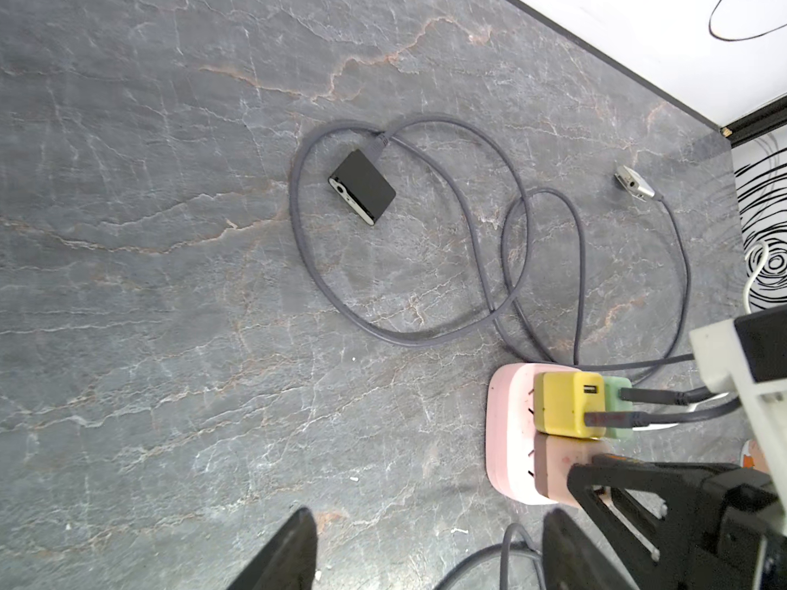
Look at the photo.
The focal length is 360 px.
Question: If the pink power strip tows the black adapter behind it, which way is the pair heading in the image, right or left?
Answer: right

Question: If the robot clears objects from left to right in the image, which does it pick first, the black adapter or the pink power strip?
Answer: the black adapter

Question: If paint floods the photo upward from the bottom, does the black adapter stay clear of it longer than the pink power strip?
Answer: yes

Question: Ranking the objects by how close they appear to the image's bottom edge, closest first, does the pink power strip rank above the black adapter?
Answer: yes

